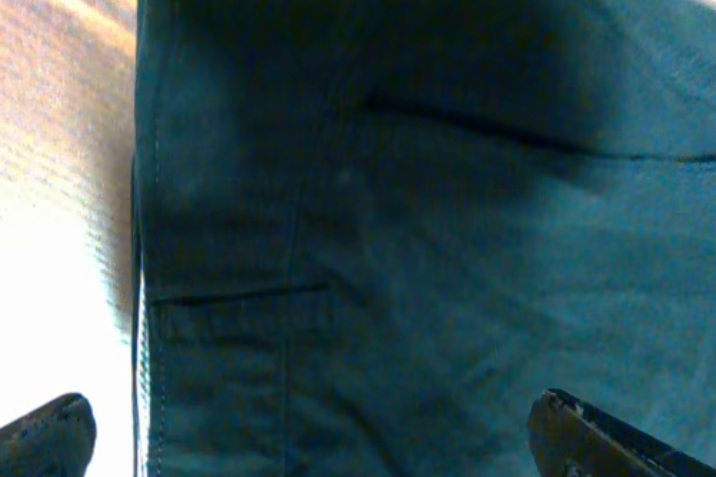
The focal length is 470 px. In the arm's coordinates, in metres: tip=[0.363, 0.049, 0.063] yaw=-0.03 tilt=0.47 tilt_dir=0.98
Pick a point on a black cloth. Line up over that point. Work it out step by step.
Black cloth: pixel (450, 173)
Going straight down, the gripper lands at: (257, 332)
Gap right in the image ≈ 0.074 m
Gap up in the image ≈ 0.059 m
Image right, in the arm's axes = (cos(yaw), sin(yaw)) = (cos(-0.03), sin(-0.03)) = (1.000, -0.030)
Image up, in the arm's axes = (-sin(yaw), cos(yaw)) = (0.030, 1.000)
Move = gap right × image right + gap up × image up = 0.074 × (1.000, -0.030) + 0.059 × (0.030, 1.000) = (0.076, 0.057) m
Goal = tip + move = (0.363, 0.049) + (0.076, 0.057) = (0.439, 0.106) m
Distance to move = √(0.076² + 0.057²) = 0.095 m
Lined up to begin with (within 0.02 m)? 0.095 ≥ 0.02, so no
